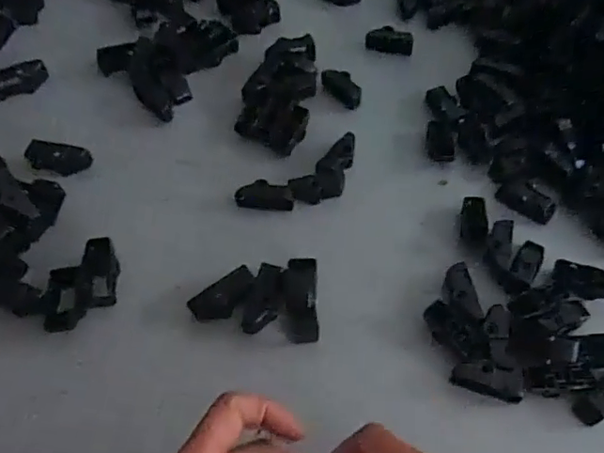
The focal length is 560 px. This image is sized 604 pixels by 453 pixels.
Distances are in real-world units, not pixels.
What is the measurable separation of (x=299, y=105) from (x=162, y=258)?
0.182m

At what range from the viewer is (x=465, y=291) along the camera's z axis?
1.282ft

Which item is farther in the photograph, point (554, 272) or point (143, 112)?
point (143, 112)

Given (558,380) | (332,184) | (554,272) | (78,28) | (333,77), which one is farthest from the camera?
(78,28)

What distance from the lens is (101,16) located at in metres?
0.602

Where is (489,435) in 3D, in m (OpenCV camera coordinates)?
(0.119, 0.133, 0.347)

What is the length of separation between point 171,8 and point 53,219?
0.260m

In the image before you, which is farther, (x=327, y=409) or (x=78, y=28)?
(x=78, y=28)

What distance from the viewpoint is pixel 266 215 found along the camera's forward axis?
1.468 ft

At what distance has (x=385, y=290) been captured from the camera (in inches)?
16.10

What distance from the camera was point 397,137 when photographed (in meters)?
0.484

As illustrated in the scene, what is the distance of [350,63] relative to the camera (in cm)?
54.8

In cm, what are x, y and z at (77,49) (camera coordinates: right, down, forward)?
(-22.6, -17.9, 58.0)

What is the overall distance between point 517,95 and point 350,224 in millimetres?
193

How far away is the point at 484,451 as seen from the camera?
0.340m

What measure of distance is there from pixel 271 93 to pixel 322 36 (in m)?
0.114

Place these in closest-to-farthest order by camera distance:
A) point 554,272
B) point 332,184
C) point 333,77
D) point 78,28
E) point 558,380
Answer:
1. point 558,380
2. point 554,272
3. point 332,184
4. point 333,77
5. point 78,28

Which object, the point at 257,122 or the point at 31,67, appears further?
the point at 31,67

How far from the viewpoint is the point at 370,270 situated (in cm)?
42.1

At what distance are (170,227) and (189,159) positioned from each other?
2.67 inches

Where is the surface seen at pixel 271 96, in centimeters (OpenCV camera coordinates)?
(-2.7, -11.7, 50.4)

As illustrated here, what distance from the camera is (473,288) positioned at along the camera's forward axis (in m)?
0.392

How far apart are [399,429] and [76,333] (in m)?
0.238
